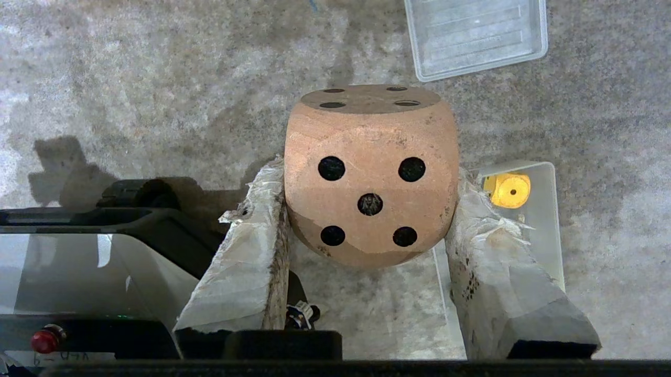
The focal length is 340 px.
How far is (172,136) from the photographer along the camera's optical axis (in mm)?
550

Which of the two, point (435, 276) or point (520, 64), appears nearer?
point (520, 64)

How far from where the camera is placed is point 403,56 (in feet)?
1.62

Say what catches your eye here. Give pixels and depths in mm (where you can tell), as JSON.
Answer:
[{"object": "beige die", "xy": [370, 178]}, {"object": "yellow die", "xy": [507, 190], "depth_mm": 480}, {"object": "lid", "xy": [474, 34], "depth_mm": 478}, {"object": "clear box", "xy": [547, 230]}]

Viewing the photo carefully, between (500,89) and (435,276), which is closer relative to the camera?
(500,89)

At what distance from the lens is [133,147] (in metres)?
0.56

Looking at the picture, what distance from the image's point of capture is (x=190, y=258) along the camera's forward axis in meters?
0.35

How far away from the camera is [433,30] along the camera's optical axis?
1.582ft

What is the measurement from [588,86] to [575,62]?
0.04m

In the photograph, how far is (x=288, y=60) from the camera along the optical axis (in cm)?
50.8

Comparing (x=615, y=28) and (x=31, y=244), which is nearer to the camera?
(x=31, y=244)

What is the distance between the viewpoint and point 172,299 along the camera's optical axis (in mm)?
337

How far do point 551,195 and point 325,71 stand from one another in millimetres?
369

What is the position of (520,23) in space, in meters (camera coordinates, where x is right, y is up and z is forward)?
(0.263, 0.237, 0.470)

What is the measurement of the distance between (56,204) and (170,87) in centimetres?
30.8

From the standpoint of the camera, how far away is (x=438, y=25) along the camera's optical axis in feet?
1.57

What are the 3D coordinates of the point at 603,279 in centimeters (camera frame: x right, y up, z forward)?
(45.3, -15.0, 56.0)

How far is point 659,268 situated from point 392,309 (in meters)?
0.44
